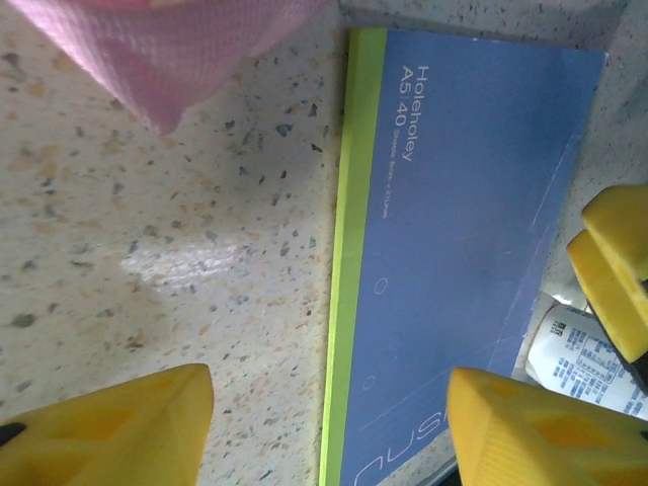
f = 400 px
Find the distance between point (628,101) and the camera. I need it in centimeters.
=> 23.4cm
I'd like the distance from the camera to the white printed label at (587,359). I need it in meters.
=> 0.266m
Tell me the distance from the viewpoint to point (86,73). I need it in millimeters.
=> 71mm
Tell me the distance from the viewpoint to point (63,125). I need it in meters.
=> 0.071m
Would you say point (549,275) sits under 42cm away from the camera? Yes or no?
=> yes
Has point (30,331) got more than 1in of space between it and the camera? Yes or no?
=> yes
